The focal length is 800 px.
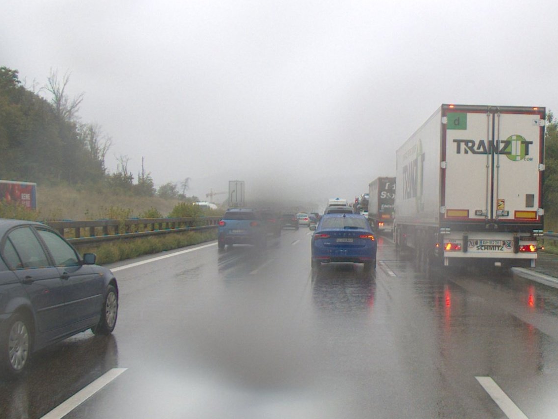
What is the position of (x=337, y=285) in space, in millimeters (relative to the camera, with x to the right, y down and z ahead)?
(1509, 1871, 20390)

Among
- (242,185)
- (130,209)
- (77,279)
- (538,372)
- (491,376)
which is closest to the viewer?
(491,376)

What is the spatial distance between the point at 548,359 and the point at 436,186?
191 inches

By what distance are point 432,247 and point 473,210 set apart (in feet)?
4.29

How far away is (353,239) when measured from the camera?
20.4m

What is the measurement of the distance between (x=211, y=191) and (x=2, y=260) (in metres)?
58.2

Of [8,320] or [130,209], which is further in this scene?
[130,209]

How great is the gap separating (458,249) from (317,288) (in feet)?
12.3

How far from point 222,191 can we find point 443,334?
46.8 meters

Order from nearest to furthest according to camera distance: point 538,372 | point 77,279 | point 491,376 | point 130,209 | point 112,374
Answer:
1. point 491,376
2. point 112,374
3. point 77,279
4. point 538,372
5. point 130,209

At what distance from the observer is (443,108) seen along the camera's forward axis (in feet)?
63.5

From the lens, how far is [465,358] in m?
8.24

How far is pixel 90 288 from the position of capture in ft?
30.7

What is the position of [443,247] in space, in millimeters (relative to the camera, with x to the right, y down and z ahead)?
(4009, 876, 19181)

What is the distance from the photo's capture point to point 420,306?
19238mm

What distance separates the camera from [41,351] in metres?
6.73

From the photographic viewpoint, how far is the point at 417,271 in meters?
19.3

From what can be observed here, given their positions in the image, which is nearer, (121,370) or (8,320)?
(8,320)

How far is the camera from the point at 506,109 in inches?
746

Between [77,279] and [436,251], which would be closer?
[77,279]

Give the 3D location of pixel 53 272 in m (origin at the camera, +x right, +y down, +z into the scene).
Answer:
(-2.25, 0.61, 8.28)

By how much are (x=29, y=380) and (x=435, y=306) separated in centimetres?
1363

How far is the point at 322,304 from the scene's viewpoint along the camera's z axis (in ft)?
66.8
